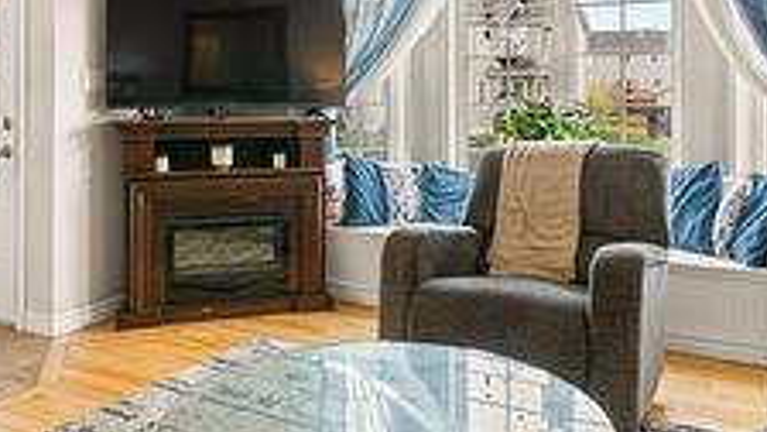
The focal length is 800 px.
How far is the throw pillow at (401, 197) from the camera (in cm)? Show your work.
Edges: (397, 161), (402, 225)
Actual span ≈ 36.4 cm
Span in the image = sqrt((402 - 397)^2 + (225 - 161)^2) = 64 px
Distance from the camera = focal length * actual span / span in the image = 800 * 36.4 / 64 = 455.0 cm
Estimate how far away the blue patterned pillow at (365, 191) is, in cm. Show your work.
Edges: (365, 158), (365, 226)
Actual span ≈ 38.3 cm
Span in the image = 226 - 158 = 68 px
Distance from the camera = focal length * actual span / span in the image = 800 * 38.3 / 68 = 450.6 cm
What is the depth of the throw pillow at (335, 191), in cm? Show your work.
Edges: (334, 158), (336, 224)
Actual span ≈ 36.9 cm
Span in the image = sqrt((336 - 334)^2 + (224 - 158)^2) = 66 px
Distance from the camera = focal length * actual span / span in the image = 800 * 36.9 / 66 = 447.3 cm
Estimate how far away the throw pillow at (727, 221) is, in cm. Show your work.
Edges: (744, 173), (714, 255)
Actual span ≈ 39.6 cm
Span in the image = sqrt((744 - 714)^2 + (255 - 173)^2) = 87 px
Distance from the camera = focal length * actual span / span in the image = 800 * 39.6 / 87 = 364.1 cm
